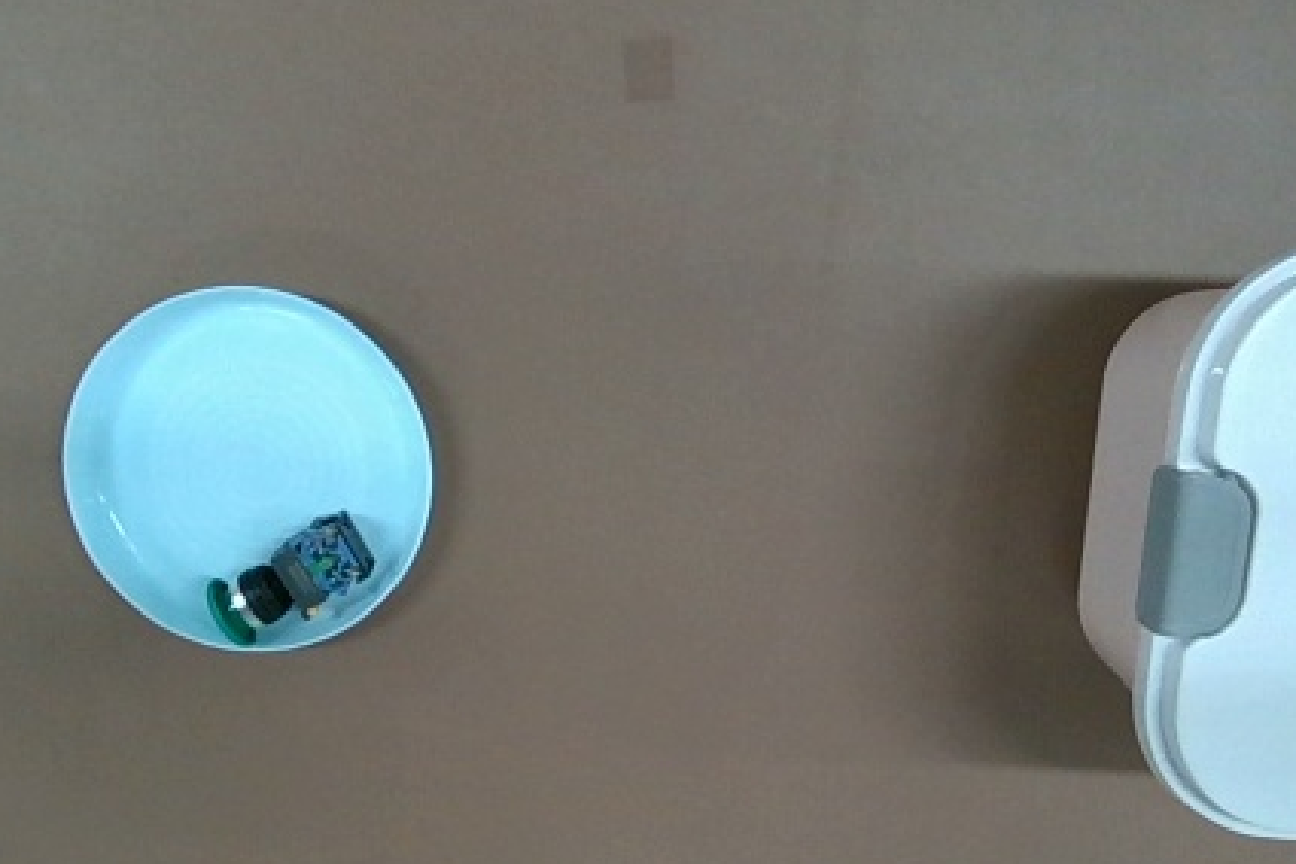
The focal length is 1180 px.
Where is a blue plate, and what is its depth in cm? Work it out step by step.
Location: (241, 415)
Edge pixels: (65, 468), (430, 468)
Span in pixels = 430 - 65 = 365 px
Actual span: about 18.3 cm
Depth = focal length * actual span / span in pixels = 1180 * 18.3 / 365 = 59.2 cm
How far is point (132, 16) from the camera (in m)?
0.564
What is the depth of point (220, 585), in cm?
59.7
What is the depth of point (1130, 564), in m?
0.486
